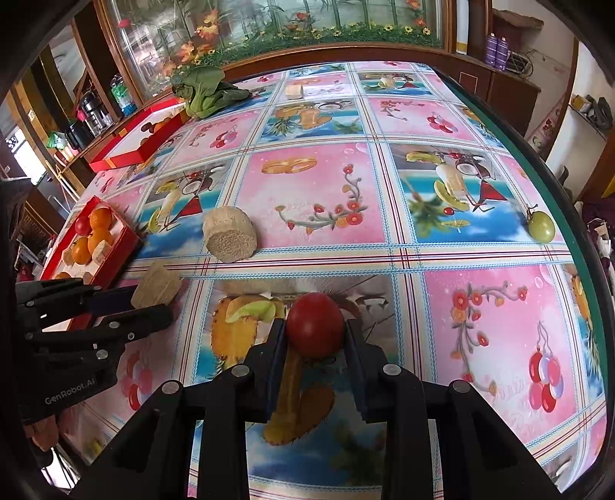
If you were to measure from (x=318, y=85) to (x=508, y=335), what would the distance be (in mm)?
453

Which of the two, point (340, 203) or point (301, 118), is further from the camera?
point (301, 118)

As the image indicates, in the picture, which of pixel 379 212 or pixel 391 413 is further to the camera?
pixel 379 212

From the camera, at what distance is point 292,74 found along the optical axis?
0.395 metres

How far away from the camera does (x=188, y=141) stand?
0.985 ft

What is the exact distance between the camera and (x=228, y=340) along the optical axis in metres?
0.136

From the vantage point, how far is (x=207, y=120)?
333mm

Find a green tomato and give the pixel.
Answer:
[541, 226]

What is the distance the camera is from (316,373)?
0.119 m

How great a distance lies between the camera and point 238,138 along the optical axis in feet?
0.864

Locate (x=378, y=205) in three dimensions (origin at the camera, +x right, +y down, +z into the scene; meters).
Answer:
(0.049, -0.046, 0.174)

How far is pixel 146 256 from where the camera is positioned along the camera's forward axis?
0.608 feet

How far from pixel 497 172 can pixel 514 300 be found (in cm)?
14.6

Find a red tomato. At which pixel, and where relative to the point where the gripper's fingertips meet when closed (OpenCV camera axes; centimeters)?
[315, 319], offset (0.0, -1.2, -2.4)

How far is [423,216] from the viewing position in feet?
0.534

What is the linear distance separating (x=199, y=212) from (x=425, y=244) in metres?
0.195

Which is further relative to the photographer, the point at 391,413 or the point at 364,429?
the point at 364,429

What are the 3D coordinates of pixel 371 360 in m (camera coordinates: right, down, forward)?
(0.022, 0.037, 0.085)

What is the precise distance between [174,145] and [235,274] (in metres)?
0.310
